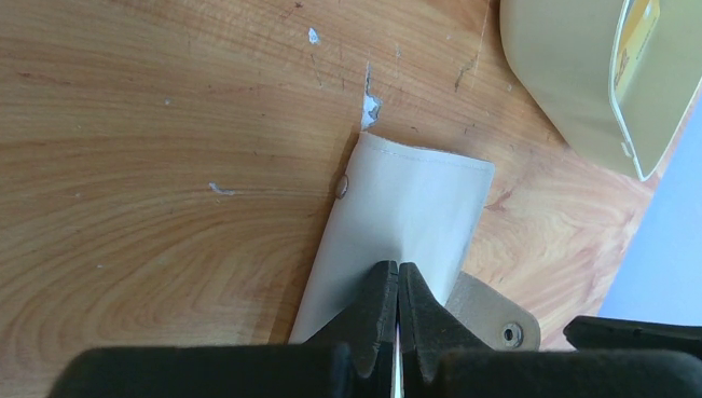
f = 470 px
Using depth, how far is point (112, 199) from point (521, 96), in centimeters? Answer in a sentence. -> A straight line from point (112, 199) to point (521, 96) would be 16.0 centimeters long.
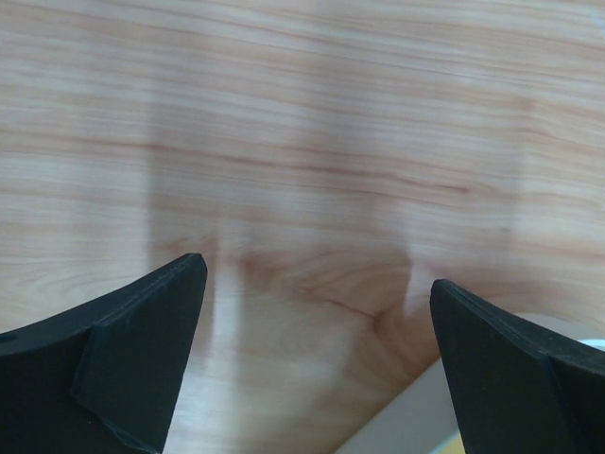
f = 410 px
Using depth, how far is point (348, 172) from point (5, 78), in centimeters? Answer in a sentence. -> A straight line from point (348, 172) to point (5, 78) would be 12.7 centimeters long.
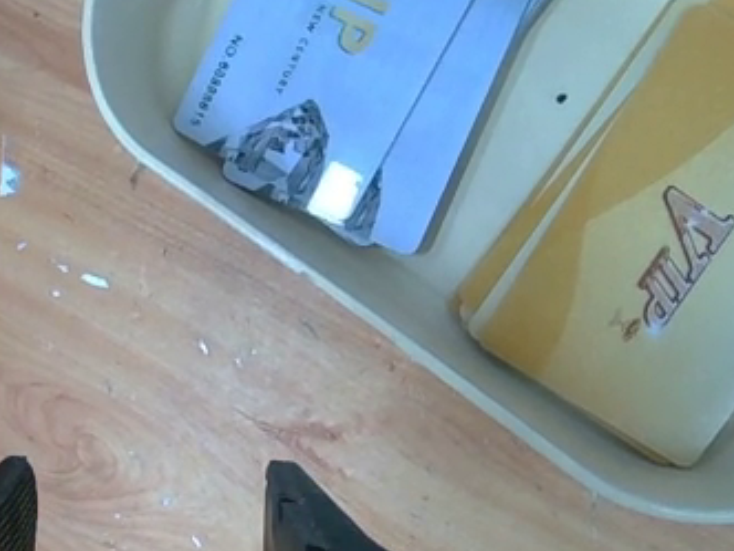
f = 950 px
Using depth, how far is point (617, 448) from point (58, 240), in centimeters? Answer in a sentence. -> A straight line from point (617, 448) to point (58, 240) would be 15.9 centimeters long.
